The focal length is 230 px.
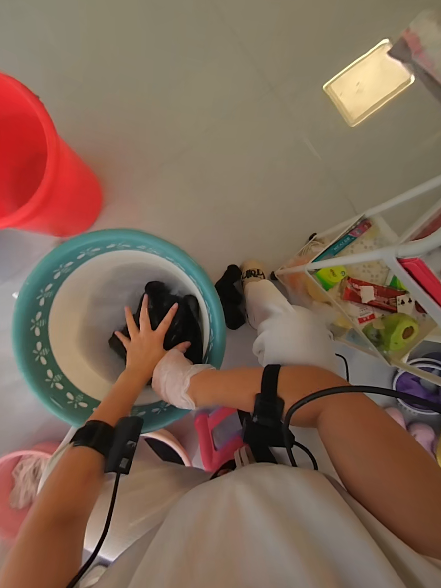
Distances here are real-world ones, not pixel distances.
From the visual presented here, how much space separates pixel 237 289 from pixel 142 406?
0.454 meters

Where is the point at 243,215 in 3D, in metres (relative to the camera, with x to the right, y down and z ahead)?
(0.096, -0.322, 0.952)

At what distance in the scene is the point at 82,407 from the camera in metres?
0.444

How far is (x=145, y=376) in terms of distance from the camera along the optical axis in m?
0.434

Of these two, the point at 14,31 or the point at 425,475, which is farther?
the point at 14,31

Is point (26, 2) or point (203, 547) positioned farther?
point (26, 2)

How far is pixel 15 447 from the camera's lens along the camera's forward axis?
0.869m

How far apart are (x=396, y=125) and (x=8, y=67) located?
1.914 meters

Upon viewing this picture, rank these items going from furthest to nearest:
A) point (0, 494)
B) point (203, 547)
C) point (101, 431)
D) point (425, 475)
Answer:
1. point (0, 494)
2. point (101, 431)
3. point (203, 547)
4. point (425, 475)

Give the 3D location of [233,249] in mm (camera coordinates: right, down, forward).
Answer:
(57, -189, 989)

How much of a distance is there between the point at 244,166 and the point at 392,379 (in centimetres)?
95.5

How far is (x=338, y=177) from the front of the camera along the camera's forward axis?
716 mm

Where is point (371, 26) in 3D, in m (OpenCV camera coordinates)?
(0.942, -1.671, 1.450)

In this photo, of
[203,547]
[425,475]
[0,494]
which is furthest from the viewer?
[0,494]

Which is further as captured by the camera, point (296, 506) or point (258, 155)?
point (258, 155)

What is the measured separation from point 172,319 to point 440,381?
1.706 feet

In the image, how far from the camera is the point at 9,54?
117.7 centimetres

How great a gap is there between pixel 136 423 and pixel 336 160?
874 millimetres

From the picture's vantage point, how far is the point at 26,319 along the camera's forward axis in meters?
0.418

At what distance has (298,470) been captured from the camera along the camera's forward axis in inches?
9.16

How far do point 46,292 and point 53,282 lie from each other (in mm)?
23

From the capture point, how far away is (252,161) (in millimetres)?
890

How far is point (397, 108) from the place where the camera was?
993 millimetres
